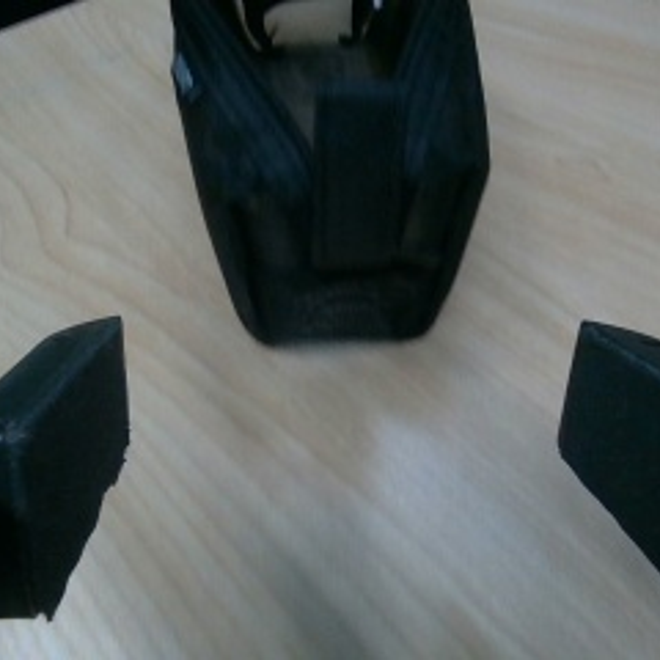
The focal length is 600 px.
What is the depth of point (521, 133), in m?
0.245
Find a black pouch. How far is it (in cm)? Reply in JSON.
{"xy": [336, 130], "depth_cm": 12.2}
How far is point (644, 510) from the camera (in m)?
0.081
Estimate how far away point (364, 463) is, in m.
0.157
